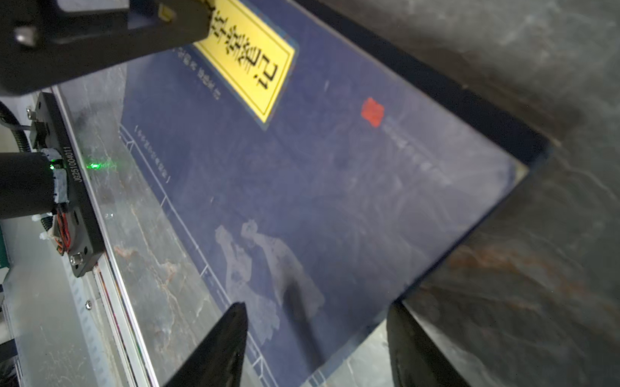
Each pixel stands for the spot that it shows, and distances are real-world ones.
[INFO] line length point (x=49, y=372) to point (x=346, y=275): 21.9 inches.
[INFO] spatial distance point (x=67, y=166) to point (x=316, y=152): 12.6 inches.
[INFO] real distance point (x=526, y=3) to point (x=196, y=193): 6.1 inches.
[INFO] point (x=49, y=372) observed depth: 16.1 inches.
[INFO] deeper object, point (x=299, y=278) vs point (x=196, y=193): Point (x=196, y=193).
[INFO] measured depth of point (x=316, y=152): 3.5 inches.
